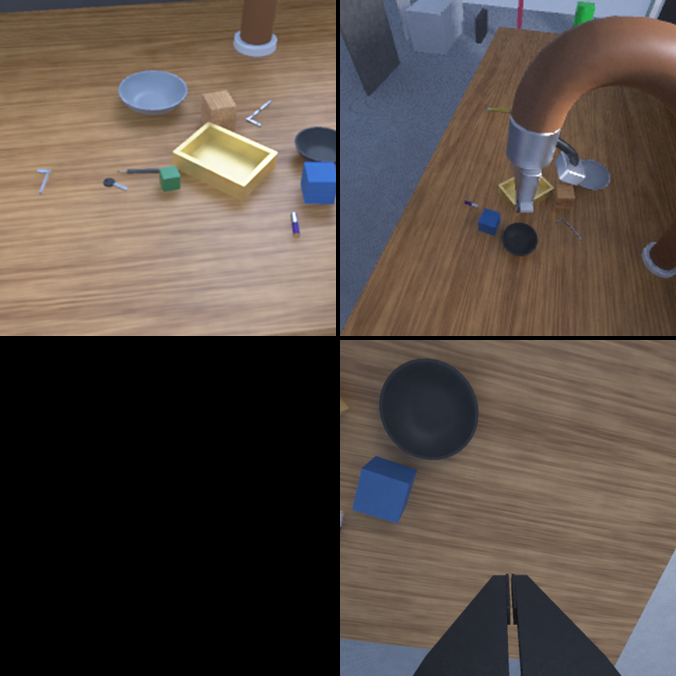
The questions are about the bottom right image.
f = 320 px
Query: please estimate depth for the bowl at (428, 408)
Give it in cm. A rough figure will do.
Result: About 33 cm.
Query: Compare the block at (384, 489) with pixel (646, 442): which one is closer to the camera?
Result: The block at (384, 489), by the look of it.
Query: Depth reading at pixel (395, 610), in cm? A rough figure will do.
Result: 44 cm.
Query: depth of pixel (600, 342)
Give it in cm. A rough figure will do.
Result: Looks like 33 cm.
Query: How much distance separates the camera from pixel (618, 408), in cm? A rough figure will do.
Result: Roughly 36 cm.
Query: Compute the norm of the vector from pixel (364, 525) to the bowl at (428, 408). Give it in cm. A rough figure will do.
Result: approx 17 cm
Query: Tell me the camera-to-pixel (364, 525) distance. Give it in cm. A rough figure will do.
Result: Roughly 39 cm from the viewpoint.
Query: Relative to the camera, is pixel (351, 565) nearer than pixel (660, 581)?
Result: Yes.
